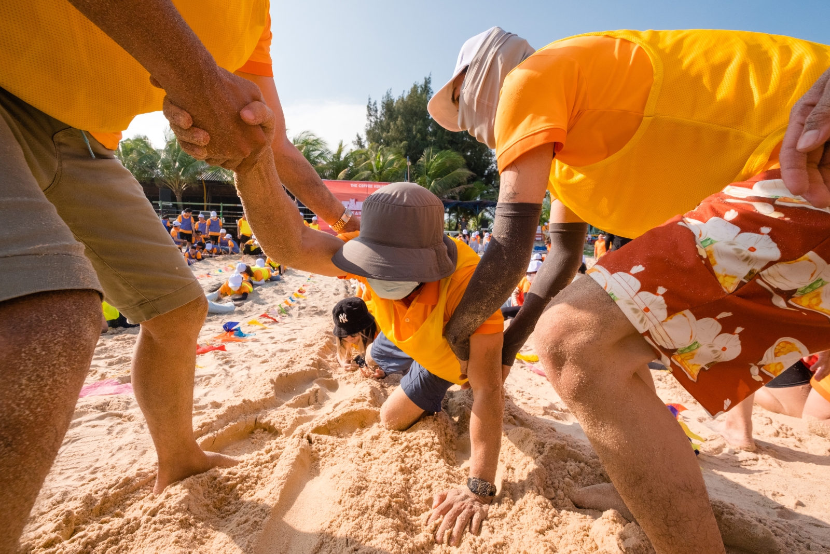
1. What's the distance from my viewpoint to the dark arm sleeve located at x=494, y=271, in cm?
85.2 cm
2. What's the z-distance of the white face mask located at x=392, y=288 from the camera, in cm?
106.0 cm
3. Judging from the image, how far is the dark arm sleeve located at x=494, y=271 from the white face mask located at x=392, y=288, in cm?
28.8 cm
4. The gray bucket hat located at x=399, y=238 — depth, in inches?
39.8 in
